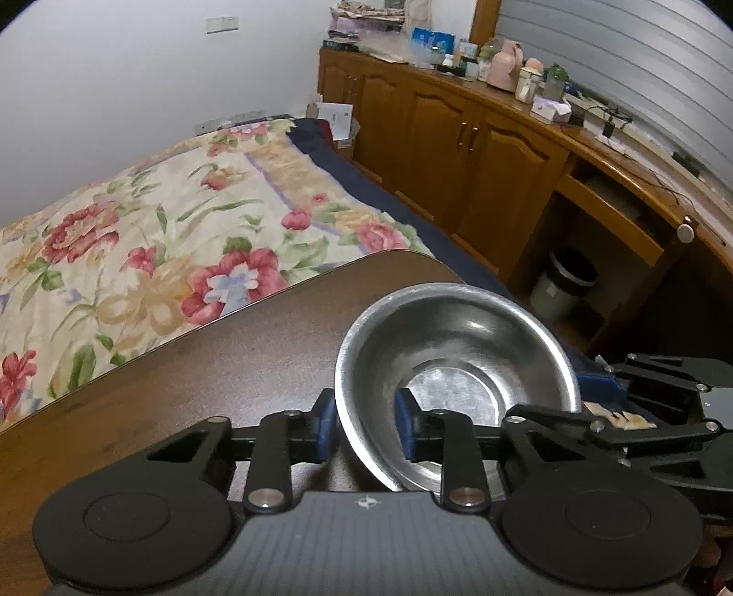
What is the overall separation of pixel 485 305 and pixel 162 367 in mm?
203

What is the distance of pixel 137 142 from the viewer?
1.299 m

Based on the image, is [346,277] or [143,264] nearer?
[346,277]

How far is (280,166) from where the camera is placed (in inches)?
34.99

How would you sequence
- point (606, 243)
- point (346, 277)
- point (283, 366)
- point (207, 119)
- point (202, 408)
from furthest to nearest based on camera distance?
point (207, 119), point (606, 243), point (346, 277), point (283, 366), point (202, 408)

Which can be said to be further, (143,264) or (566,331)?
(566,331)

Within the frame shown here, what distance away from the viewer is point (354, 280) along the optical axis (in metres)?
0.248

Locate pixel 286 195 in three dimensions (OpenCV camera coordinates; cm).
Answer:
(-21.0, -30.5, 79.8)

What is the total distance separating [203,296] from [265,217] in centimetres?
26.1

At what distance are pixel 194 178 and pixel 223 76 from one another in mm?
1074

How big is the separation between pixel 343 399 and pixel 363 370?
0.025m

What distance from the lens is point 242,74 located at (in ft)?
4.605

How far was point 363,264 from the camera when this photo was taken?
259mm

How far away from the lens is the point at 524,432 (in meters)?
0.088

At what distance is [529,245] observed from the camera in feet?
3.707

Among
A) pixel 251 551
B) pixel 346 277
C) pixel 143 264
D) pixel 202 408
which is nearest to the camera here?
pixel 251 551

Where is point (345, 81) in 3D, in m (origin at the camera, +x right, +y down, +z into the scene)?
(-0.137, -1.272, 1.512)

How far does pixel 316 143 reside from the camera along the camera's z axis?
1.014 m

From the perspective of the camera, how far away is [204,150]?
913 millimetres

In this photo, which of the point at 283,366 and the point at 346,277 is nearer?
the point at 283,366

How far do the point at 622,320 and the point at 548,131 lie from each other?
669 mm

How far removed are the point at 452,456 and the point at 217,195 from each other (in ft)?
2.871

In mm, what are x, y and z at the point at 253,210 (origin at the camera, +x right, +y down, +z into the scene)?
(-277, -255, 745)
